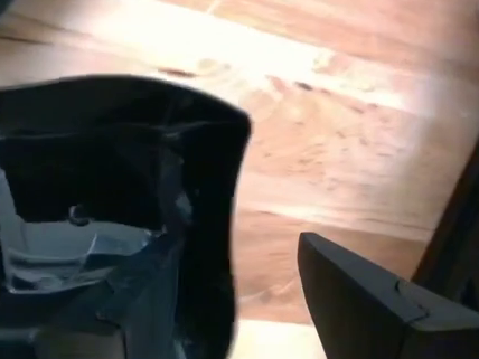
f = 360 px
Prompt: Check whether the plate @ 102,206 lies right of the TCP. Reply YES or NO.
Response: NO.

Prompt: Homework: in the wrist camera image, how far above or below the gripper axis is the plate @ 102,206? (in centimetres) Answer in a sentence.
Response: On the wrist cam picture, the plate @ 102,206 is away from where the fingers aim, vertically, by 1 centimeter up.

